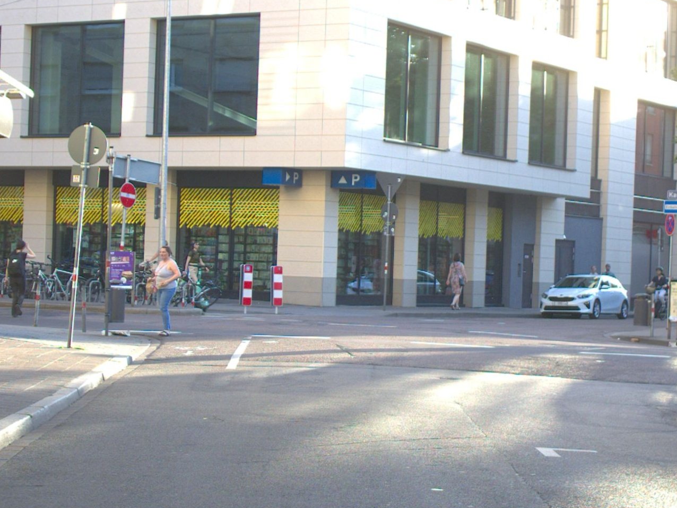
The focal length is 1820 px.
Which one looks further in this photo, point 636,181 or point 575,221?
point 636,181

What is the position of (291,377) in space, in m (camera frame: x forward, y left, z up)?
(21.90, 0.58, -1.48)

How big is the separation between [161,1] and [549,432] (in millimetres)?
38046

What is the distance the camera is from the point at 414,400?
1876 cm

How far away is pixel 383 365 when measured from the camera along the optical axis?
2497cm

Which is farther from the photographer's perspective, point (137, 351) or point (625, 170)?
point (625, 170)

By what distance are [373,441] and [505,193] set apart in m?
45.8

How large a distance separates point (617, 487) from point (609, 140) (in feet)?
171

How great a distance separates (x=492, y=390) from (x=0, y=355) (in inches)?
252

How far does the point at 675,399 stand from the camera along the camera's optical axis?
21.7 metres

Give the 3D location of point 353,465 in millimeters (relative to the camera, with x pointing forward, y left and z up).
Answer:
(12914, -108, -1491)

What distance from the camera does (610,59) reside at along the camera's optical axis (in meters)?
63.7

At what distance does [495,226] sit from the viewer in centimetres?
5930

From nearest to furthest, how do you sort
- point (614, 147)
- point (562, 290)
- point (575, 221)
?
point (562, 290) → point (575, 221) → point (614, 147)

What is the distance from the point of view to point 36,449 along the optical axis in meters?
13.8

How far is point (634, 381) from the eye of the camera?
24.7 metres

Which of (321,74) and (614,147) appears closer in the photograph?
(321,74)

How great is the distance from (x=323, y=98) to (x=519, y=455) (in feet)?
119

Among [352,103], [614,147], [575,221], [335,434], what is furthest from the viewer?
[614,147]

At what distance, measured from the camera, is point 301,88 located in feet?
164

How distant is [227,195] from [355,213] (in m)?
4.09

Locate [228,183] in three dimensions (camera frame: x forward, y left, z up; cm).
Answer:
(5317, 321, 205)

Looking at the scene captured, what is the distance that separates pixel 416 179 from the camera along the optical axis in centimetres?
5070
